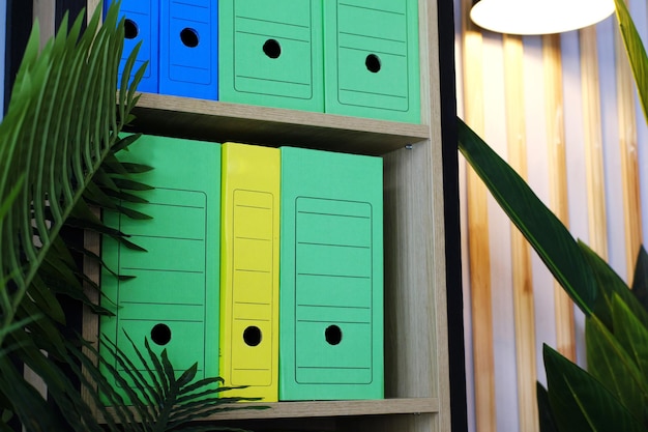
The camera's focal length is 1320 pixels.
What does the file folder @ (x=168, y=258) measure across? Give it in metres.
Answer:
0.14
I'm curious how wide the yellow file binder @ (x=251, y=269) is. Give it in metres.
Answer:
0.07
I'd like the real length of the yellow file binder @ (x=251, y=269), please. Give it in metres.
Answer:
0.31
